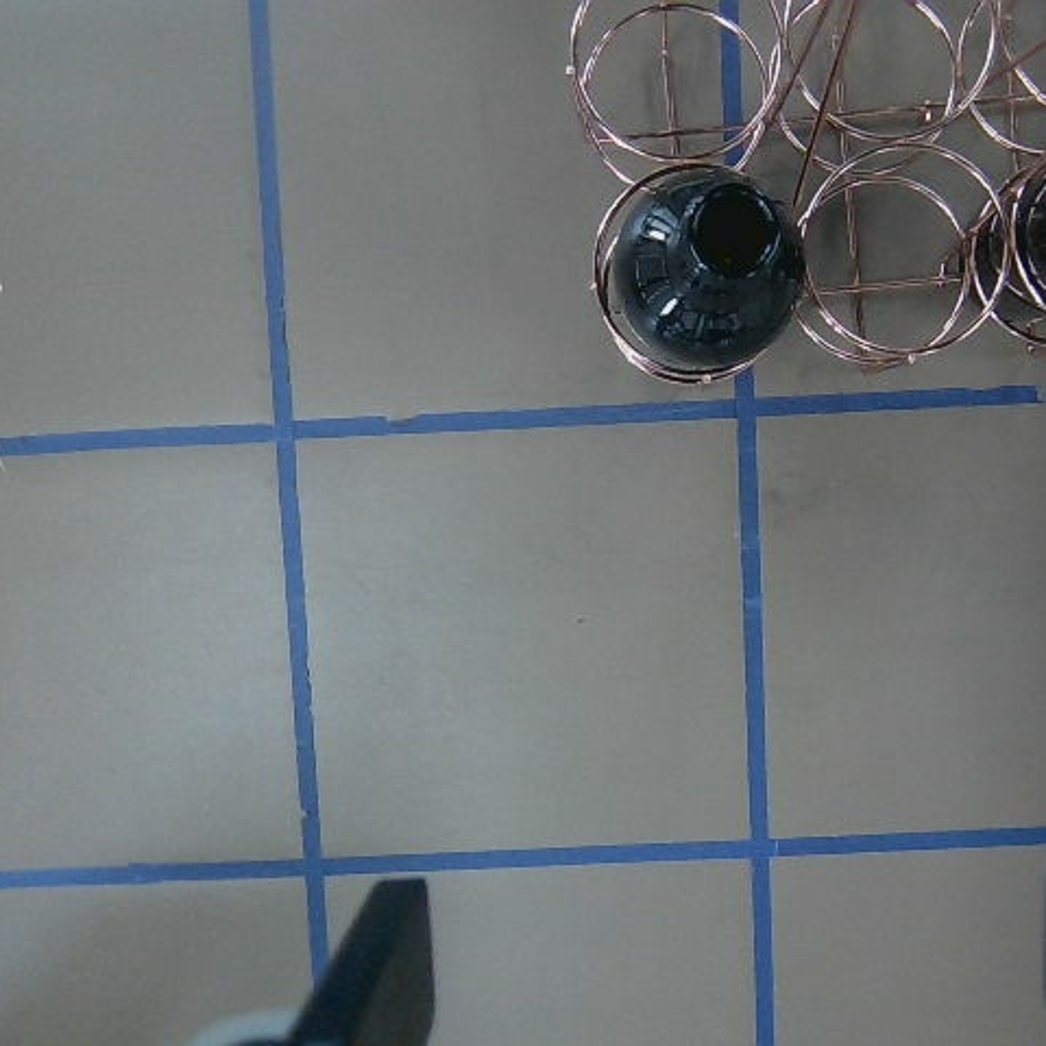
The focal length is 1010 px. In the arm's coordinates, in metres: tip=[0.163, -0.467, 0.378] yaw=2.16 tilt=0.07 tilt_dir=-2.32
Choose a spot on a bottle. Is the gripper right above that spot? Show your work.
Bottle: pixel (707, 251)
Going straight down, the gripper lands at: (693, 616)
Gap right in the picture ~ 0.001 m
Gap up in the picture ~ 0.131 m
Picture right, in the arm's axes = (cos(yaw), sin(yaw)) = (cos(2.16), sin(2.16)) = (-0.556, 0.831)
Picture up, in the arm's axes = (-sin(yaw), cos(yaw)) = (-0.831, -0.556)
Move = gap right * picture right + gap up * picture up = 0.001 * (-0.556, 0.831) + 0.131 * (-0.831, -0.556) = (-0.109, -0.072) m
Goal = tip + move = (0.163, -0.467) + (-0.109, -0.072) = (0.054, -0.539) m
Distance to move = sqrt((-0.109)**2 + (-0.072)**2) = 0.131 m
Lined up (within 0.02 m)? 0.131 >= 0.02, so no
